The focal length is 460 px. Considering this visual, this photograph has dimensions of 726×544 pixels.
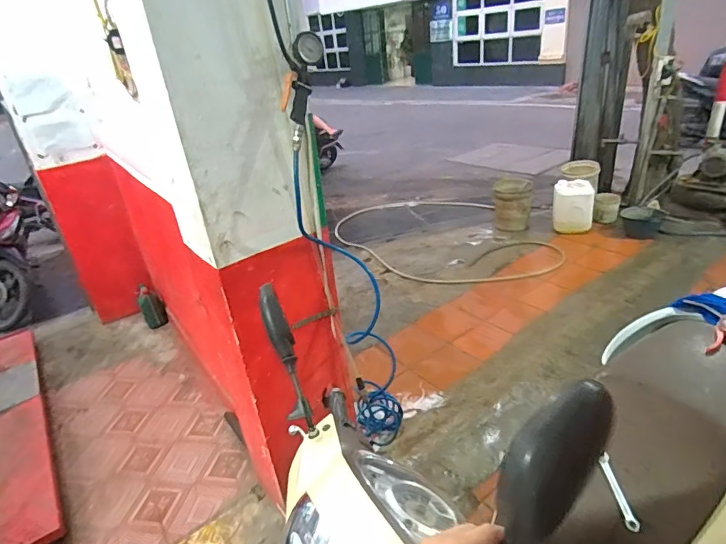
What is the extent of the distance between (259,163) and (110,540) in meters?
1.531

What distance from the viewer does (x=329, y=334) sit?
1484 millimetres

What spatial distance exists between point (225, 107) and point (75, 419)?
196.8cm

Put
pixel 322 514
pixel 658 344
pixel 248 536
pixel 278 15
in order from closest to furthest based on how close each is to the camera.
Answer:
pixel 322 514
pixel 278 15
pixel 658 344
pixel 248 536

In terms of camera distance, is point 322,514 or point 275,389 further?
point 275,389

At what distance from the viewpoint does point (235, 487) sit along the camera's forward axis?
72.95 inches

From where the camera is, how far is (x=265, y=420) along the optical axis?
1.441 m

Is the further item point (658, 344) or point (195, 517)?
point (195, 517)

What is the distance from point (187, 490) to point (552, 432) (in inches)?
74.51

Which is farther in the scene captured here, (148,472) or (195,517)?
(148,472)

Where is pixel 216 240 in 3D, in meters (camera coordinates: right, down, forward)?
(-0.366, -0.079, 1.154)

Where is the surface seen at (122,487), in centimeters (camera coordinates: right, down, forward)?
(-99.1, 89.0, 191.3)

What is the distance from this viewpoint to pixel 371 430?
1.974 metres

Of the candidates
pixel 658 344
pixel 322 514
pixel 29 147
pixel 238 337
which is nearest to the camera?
pixel 322 514

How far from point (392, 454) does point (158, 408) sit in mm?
1239

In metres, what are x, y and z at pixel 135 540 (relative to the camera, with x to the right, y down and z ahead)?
(-0.837, 0.988, 1.703)

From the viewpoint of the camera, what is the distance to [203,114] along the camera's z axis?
1.032 meters

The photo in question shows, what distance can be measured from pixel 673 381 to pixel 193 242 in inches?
49.34

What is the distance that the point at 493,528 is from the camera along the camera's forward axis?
396 millimetres

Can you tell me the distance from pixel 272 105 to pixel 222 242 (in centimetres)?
36.0

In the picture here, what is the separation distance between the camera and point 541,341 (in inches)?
98.00

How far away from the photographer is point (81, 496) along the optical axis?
6.080 ft

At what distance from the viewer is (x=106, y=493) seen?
1.876 metres
